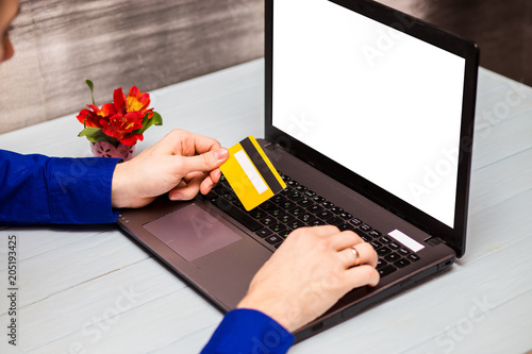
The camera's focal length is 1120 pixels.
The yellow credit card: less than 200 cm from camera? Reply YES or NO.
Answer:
YES.
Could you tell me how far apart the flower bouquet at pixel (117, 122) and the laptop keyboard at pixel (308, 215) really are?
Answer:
About 29 cm, straight-line.
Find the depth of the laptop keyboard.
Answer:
Maybe 138 cm.
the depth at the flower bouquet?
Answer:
The flower bouquet sits about 148 cm away.
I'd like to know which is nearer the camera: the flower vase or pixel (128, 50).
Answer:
The flower vase is closer to the camera.
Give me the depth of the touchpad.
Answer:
It's about 137 cm away.
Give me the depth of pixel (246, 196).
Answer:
Looks like 140 cm.
